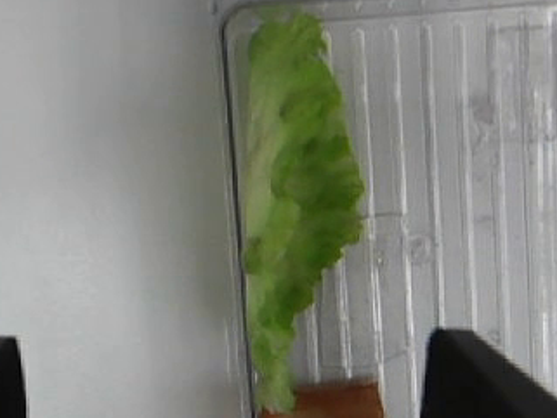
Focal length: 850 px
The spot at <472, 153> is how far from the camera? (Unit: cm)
29.1 cm

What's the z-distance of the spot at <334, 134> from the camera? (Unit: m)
0.279 m

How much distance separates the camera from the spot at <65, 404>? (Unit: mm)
283 mm

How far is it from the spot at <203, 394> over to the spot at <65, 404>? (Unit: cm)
4.6 cm

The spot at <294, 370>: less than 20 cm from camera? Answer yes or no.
no

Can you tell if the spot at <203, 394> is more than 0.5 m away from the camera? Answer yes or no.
no

